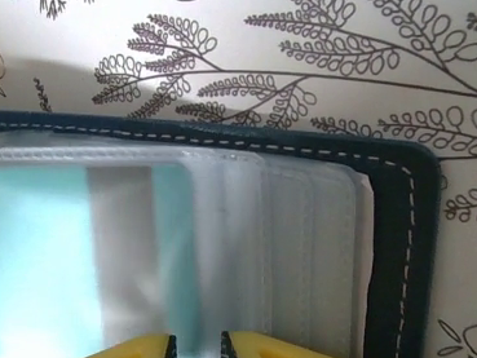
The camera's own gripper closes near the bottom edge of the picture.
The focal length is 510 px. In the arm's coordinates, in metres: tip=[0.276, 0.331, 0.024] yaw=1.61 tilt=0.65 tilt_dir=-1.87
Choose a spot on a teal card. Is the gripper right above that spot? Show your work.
Teal card: at (12, 241)
Going straight down, the gripper lands at: (207, 350)
Offset right in the picture: about -0.038 m
Offset up in the picture: about 0.019 m
Picture right, in the arm's axes = (cos(yaw), sin(yaw)) = (cos(1.61), sin(1.61)) = (-0.039, 0.999)
Picture up, in the arm's axes = (-sin(yaw), cos(yaw)) = (-0.999, -0.039)
Move = offset right * picture right + offset up * picture up = -0.038 * (-0.039, 0.999) + 0.019 * (-0.999, -0.039) = (-0.017, -0.039) m
Target = tip + move = (0.276, 0.331) + (-0.017, -0.039) = (0.259, 0.292) m
Distance to move = sqrt((-0.017)^2 + (-0.039)^2) = 0.043 m
Lined up (within 0.02 m)? 0.043 >= 0.02, so no
